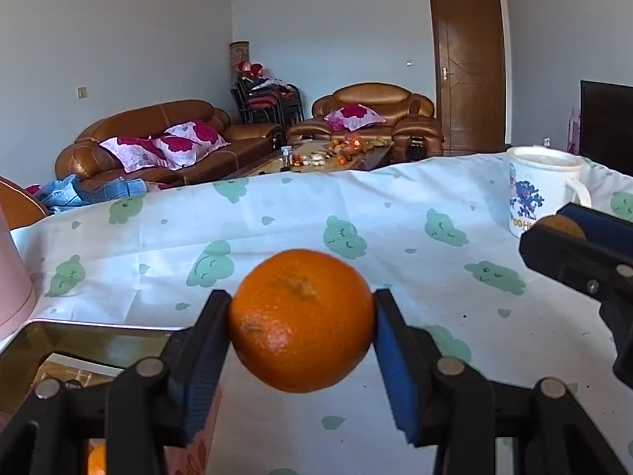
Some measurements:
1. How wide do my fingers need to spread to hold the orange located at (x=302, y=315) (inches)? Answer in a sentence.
The true width of the orange located at (x=302, y=315) is 1.7 inches.
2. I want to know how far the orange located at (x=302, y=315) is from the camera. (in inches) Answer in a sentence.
The estimated depth of the orange located at (x=302, y=315) from the camera is 3.7 inches.
